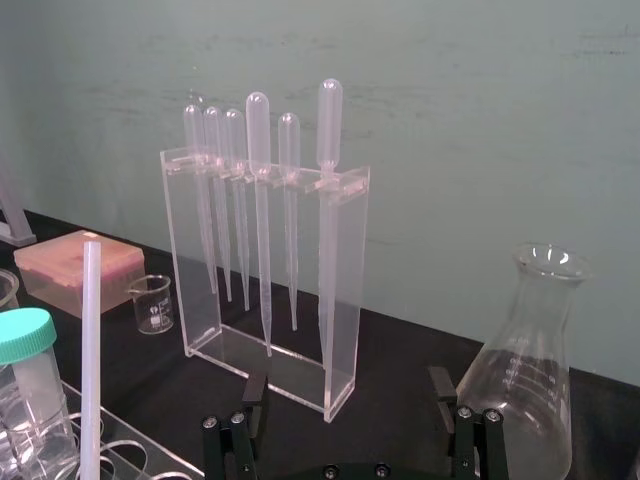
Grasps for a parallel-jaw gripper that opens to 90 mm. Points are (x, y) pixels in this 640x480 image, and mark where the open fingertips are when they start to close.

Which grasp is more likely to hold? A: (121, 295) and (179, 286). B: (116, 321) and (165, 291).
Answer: B

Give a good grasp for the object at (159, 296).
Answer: [[122, 315], [184, 302]]

